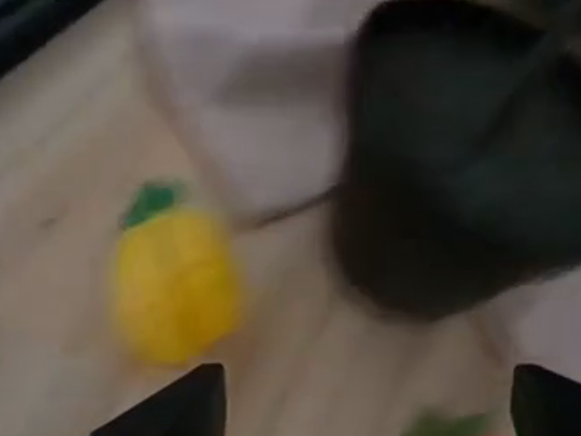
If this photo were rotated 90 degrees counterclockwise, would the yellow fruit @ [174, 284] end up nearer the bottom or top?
Bottom.
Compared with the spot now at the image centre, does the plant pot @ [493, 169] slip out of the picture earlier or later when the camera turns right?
Later.
